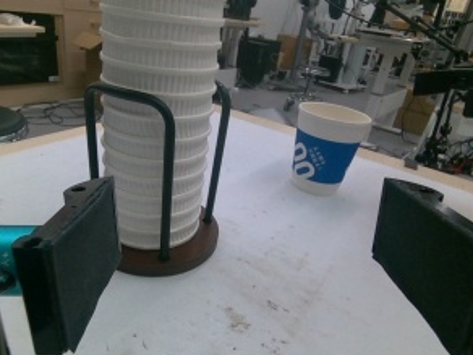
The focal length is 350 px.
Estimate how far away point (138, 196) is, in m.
0.243
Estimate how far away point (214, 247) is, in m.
0.288
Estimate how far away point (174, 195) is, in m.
0.247
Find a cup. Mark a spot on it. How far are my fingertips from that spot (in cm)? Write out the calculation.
Where the fingertips would meet: pixel (245, 217), depth ≈ 11.4 cm
Cup: pixel (332, 127), depth ≈ 36.0 cm
Ahead = object depth - fingertip depth = 36.0 - 11.4 = 24.6 cm
Right of the fingertips ≈ 11.1 cm
Down from the fingertips ≈ -7.6 cm
Straight-line distance = √(ahead² + right² + down²) = √(24.6² + 11.1² + (-7.6)²) = 28.0 cm
